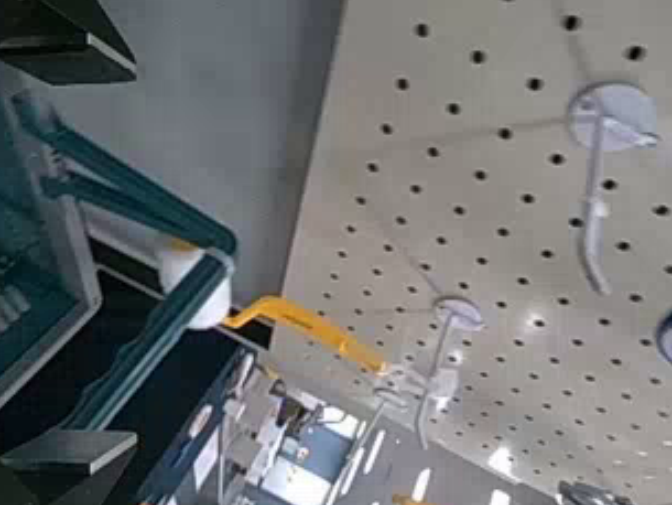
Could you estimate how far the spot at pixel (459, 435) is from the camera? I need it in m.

Estimated at 0.472 m.

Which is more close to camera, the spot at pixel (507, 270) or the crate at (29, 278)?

Looks like the spot at pixel (507, 270).

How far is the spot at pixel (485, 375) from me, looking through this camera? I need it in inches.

The spot at pixel (485, 375) sits about 15.1 in away.

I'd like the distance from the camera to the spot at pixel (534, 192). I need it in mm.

250 mm or so.

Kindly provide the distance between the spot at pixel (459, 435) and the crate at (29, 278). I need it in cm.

They're about 39.6 cm apart.

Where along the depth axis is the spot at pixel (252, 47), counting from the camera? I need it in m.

Estimated at 0.302 m.

